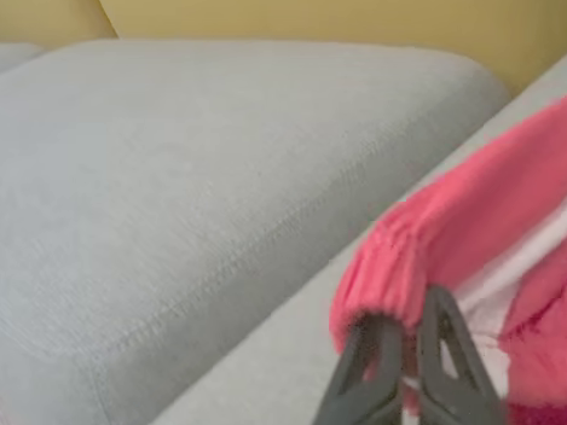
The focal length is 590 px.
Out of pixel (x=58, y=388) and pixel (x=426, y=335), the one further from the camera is pixel (x=58, y=388).
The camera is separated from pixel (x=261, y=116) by 62.3 cm.
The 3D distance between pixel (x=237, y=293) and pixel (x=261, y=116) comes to 22.2 cm.
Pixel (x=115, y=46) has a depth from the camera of 121.9 cm.
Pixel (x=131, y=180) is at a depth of 59.2 cm.
